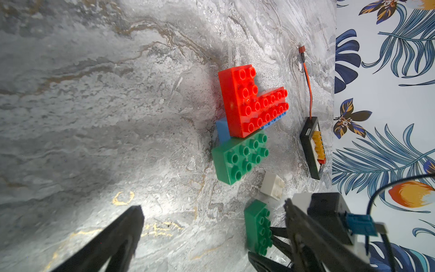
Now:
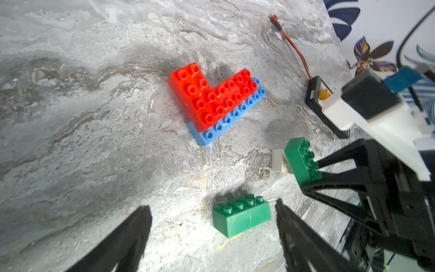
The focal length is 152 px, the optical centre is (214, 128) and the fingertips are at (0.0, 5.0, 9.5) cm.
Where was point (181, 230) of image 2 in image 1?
[167, 232]
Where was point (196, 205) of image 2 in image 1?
[189, 208]
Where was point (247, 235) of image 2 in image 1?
[224, 249]
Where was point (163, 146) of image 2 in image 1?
[177, 134]
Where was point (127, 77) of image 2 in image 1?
[164, 39]
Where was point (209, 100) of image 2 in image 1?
[255, 109]
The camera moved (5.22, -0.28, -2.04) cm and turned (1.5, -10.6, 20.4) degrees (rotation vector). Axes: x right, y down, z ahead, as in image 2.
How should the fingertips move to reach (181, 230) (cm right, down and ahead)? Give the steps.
Same point in image 1: (167, 232)
Lens distortion: small
With the camera's turn undone = (167, 232) rotated by (-1.5, 10.6, -20.4) degrees = (235, 241)
Disparity in x = 235 - 181 = 54 px
Pixels from centre = 235 - 214 = 21 px
Depth = (focal length * move right - pixels from centre * move ahead) / disparity = (152 * 5.22 - 21 * (-2.04)) / 54 = (793.44 - (-42.84)) / 54 = 836.28 / 54 = 15.5 cm
Right of the camera: about -3.3 cm
Down from the camera: about 9.7 cm
Offset = (right, down, depth) - fingertips = (-3.3, 9.7, 15.5) - (0.0, 5.0, 9.5) = (-3.3, 4.7, 6.0) cm
Between the fingers? no
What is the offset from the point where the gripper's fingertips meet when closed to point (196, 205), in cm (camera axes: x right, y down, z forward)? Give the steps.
Same point in image 1: (189, 208)
Lens distortion: small
With the camera's turn undone = (189, 208) rotated by (-1.5, 10.6, -20.4) degrees = (247, 212)
Disparity in x = 247 - 196 = 51 px
Pixels from centre = 247 - 214 = 33 px
Depth = (focal length * move right - pixels from centre * move ahead) / disparity = (152 * 5.22 - 33 * (-2.04)) / 51 = (793.44 - (-67.32)) / 51 = 860.76 / 51 = 16.9 cm
Right of the camera: about -1.9 cm
Down from the camera: about 8.0 cm
Offset = (right, down, depth) - fingertips = (-1.9, 8.0, 16.9) - (0.0, 5.0, 9.5) = (-1.9, 3.0, 7.4) cm
Between the fingers? no
